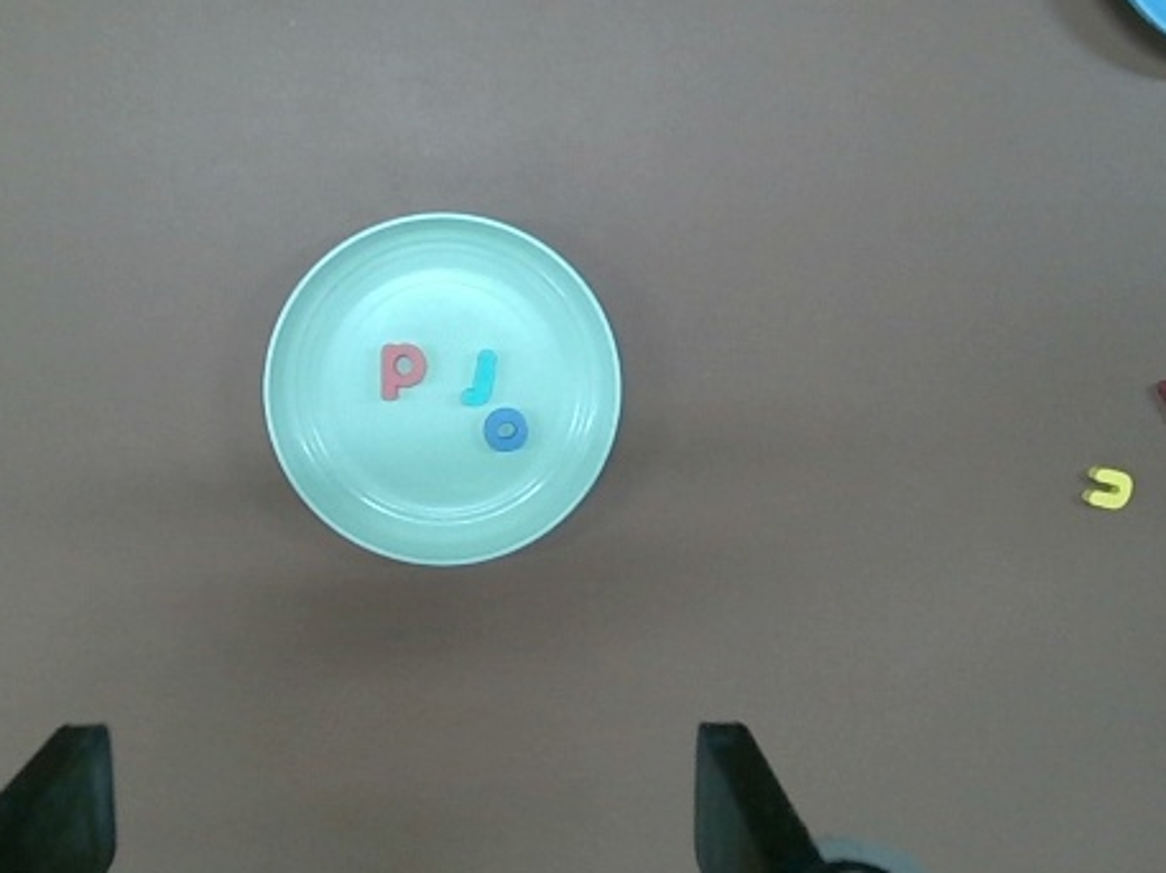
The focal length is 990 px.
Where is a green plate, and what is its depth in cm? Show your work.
Position in the image: (442, 373)
Endpoints: (264, 390), (621, 390)
Apparent span = 621 - 264 = 357 px
Actual span ~ 19.8 cm
Depth = focal length * actual span / apparent span = 990 * 19.8 / 357 = 54.9 cm
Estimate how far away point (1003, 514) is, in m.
0.595
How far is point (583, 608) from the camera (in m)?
0.592
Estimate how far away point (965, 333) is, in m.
0.581
